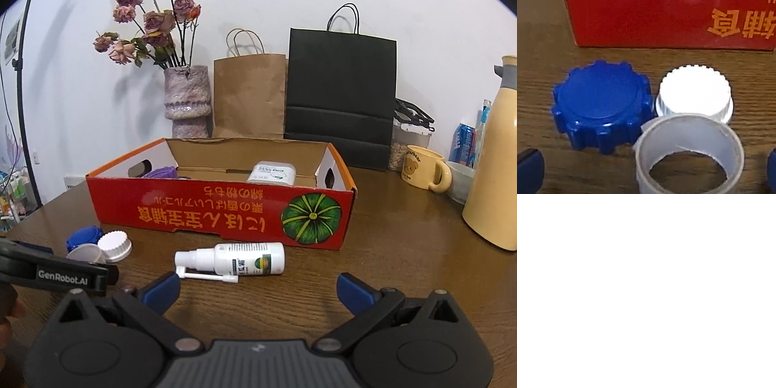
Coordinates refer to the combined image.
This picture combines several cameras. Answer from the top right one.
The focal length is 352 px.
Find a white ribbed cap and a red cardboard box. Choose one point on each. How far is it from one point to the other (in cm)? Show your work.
White ribbed cap: at (696, 92), depth ≈ 18.2 cm
Red cardboard box: at (753, 1), depth ≈ 20.0 cm
Difference in the image plane ≈ 6.4 cm
Depth difference = 20.0 − 18.2 = 1.8 cm
Straight-line distance = √(difference in the image plane² + depth difference²) = √(6.4² + 1.8²) = 6.6 cm
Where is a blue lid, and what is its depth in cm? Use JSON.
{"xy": [601, 111], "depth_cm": 17.3}
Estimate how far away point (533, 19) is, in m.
0.268
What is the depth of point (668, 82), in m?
0.187
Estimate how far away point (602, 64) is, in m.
0.199
